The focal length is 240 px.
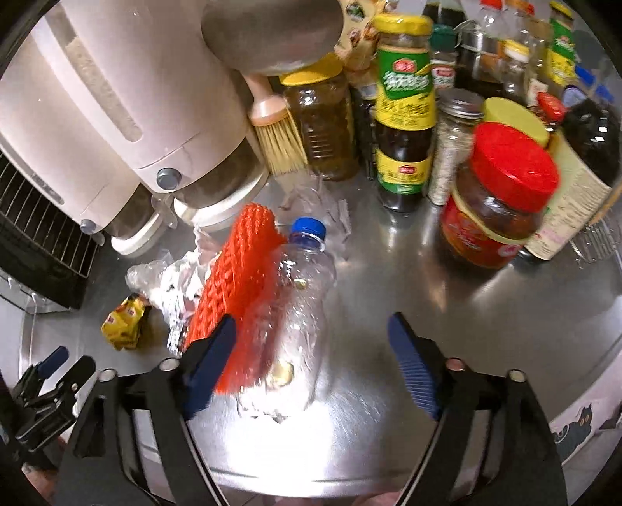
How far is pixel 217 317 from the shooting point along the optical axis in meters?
0.142

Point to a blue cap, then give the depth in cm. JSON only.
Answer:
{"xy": [308, 227], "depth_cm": 19.4}

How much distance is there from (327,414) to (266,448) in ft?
0.209

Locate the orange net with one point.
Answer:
[237,283]

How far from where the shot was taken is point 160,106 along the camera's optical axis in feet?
0.463

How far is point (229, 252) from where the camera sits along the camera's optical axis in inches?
6.58

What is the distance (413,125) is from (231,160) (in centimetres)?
19.6

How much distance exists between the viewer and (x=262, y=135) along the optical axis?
24.5cm

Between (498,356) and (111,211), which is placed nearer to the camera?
(498,356)

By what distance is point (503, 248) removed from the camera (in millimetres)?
131

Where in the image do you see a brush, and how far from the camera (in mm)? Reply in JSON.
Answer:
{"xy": [276, 132], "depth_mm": 239}

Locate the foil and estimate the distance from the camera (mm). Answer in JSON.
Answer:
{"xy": [175, 288], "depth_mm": 179}

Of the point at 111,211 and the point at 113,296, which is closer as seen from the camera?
the point at 111,211

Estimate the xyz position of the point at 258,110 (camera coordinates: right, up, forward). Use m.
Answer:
(-0.055, 0.155, 0.217)

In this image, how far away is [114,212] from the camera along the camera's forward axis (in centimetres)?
24.0

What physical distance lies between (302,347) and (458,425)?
0.110 meters

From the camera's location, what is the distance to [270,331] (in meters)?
0.147

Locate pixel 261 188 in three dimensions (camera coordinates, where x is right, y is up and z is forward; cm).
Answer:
(-6.1, 8.5, 28.9)

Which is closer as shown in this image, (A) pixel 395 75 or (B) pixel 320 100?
(A) pixel 395 75

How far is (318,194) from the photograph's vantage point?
0.645ft

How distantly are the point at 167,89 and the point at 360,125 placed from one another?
0.186m
